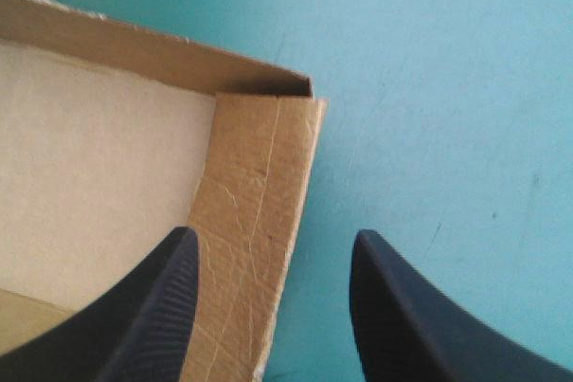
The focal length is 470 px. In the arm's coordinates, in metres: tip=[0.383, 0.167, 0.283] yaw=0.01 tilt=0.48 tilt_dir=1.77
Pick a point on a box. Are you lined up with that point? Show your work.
Box: pixel (115, 133)
Where the gripper would land: (297, 216)
Offset right in the image: about -0.129 m
Offset up in the image: about 0.055 m
Image right, in the arm's axes = (cos(yaw), sin(yaw)) = (cos(0.01), sin(0.01)) = (1.000, 0.010)
Image up, in the arm's axes = (-sin(yaw), cos(yaw)) = (-0.010, 1.000)
Move = offset right * image right + offset up * image up = -0.129 * (1.000, 0.010) + 0.055 * (-0.010, 1.000) = (-0.130, 0.054) m
Goal = tip + move = (0.383, 0.167) + (-0.130, 0.054) = (0.253, 0.221) m
Length of the move = sqrt((-0.130)^2 + 0.054^2) = 0.141 m
Lined up (within 0.02 m)? 0.141 >= 0.02, so no
